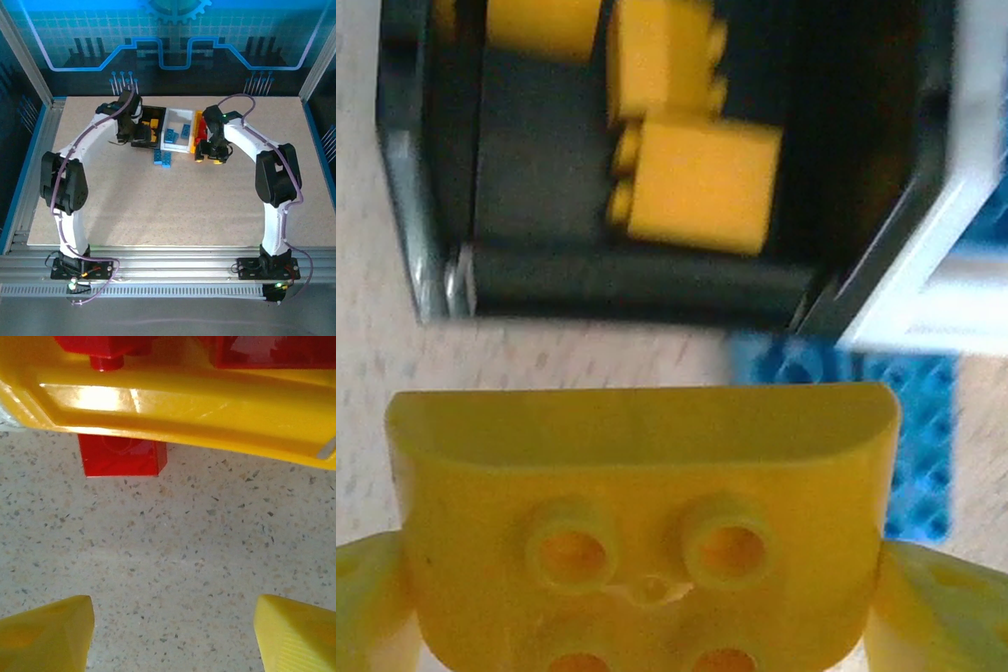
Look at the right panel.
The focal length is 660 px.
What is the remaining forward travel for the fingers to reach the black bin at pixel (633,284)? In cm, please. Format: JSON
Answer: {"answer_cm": 9.5}
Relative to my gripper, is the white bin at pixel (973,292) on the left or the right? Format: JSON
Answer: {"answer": "right"}
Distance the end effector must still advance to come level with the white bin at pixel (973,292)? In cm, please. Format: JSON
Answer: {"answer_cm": 10.2}
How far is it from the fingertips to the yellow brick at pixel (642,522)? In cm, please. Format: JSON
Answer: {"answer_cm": 2.5}
